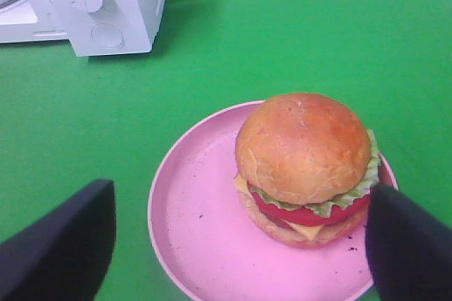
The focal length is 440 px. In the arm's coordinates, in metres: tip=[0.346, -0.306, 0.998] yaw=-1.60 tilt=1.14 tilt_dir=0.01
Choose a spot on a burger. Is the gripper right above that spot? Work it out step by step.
Burger: at (303, 158)
Spot straight below the gripper: below the image
Gap right in the image ≈ 0.034 m
Gap up in the image ≈ 0.134 m
Image right, in the arm's axes = (cos(yaw), sin(yaw)) = (cos(-1.60), sin(-1.60)) = (-0.029, -1.000)
Image up, in the arm's axes = (-sin(yaw), cos(yaw)) = (1.000, -0.029)
Move = gap right × image right + gap up × image up = 0.034 × (-0.029, -1.000) + 0.134 × (1.000, -0.029) = (0.133, -0.038) m
Target = tip + move = (0.346, -0.306) + (0.133, -0.038) = (0.479, -0.344) m
Length of the move = √(0.133² + (-0.038)²) = 0.138 m
Lined up (within 0.02 m)? 0.138 ≥ 0.02, so no
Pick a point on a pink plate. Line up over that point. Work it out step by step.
Pink plate: at (201, 238)
Spot straight below the gripper: below the image
Gap right in the image ≈ -0.054 m
Gap up in the image ≈ 0.120 m
Image right, in the arm's axes = (cos(yaw), sin(yaw)) = (cos(-1.60), sin(-1.60)) = (-0.029, -1.000)
Image up, in the arm's axes = (-sin(yaw), cos(yaw)) = (1.000, -0.029)
Move = gap right × image right + gap up × image up = -0.054 × (-0.029, -1.000) + 0.120 × (1.000, -0.029) = (0.122, 0.051) m
Target = tip + move = (0.346, -0.306) + (0.122, 0.051) = (0.468, -0.255) m
Length of the move = √(0.122² + 0.051²) = 0.132 m
Already lined up (within 0.02 m)? 0.132 ≥ 0.02, so no
